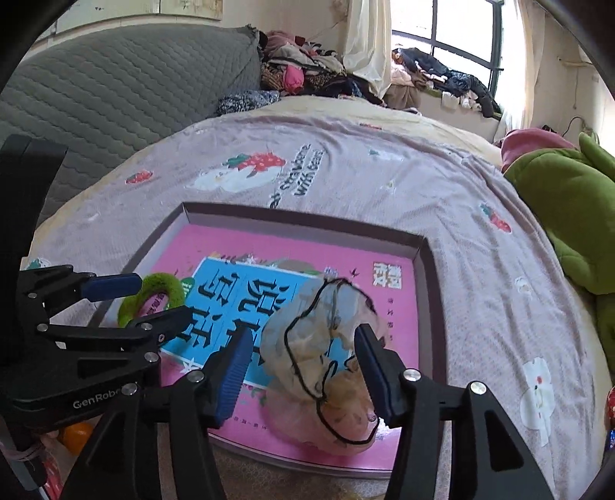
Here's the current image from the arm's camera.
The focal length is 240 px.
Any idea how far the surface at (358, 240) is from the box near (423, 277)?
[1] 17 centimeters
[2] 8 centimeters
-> 2
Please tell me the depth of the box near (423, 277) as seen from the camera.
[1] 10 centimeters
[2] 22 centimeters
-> 2
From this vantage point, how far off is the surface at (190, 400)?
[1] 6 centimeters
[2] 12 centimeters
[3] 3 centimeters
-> 1
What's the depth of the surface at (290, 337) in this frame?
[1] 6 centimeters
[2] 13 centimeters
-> 2
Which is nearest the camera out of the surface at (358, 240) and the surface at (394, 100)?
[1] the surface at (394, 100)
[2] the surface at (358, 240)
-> 2
